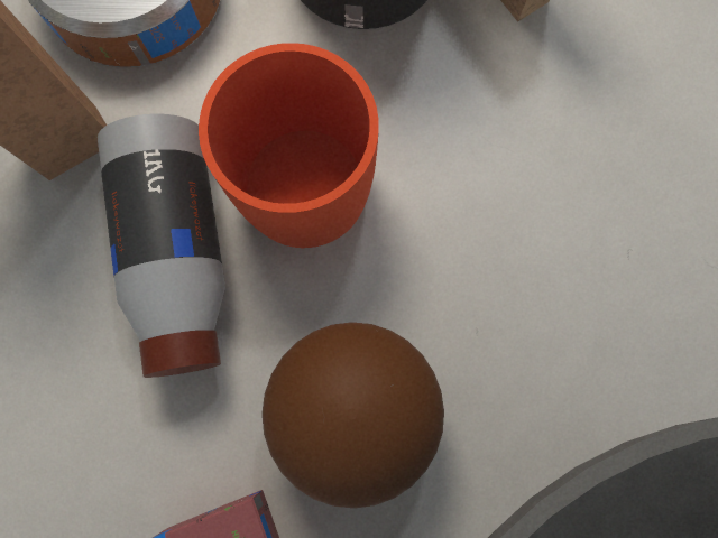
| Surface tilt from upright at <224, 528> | 90 degrees |
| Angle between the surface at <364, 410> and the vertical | 81 degrees |
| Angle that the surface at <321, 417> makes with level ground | 19 degrees |
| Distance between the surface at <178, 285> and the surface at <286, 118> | 3.5 inches |
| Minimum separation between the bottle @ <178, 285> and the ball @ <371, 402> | 0.9 inches |
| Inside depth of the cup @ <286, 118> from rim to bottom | 2.6 inches |
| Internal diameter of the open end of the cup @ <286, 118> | 2.2 inches |
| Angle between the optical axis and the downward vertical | 11 degrees |
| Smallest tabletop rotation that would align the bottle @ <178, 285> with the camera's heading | 9 degrees |
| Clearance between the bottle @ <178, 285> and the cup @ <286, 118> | 0.3 inches |
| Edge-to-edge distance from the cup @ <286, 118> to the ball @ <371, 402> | 1.4 inches |
